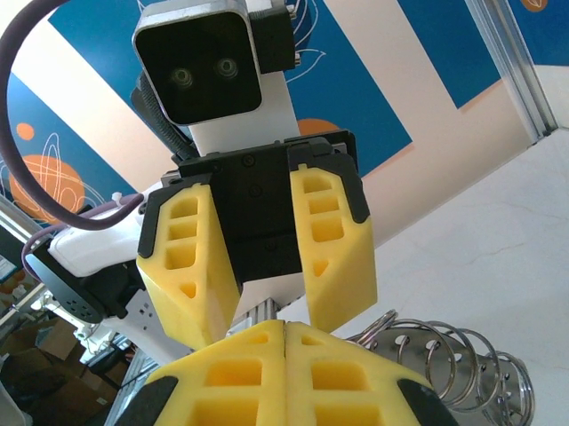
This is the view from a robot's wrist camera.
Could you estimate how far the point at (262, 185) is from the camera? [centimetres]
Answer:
About 16.3 cm.
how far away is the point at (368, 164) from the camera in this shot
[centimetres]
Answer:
That's 76.7 cm.
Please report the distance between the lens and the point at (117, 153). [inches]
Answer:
It's roughly 28.7 in from the lens.
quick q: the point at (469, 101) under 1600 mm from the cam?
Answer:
Yes.
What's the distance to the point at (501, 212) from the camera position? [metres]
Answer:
Somewhere near 0.615 m.
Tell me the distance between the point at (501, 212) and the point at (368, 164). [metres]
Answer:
About 0.273 m apart.
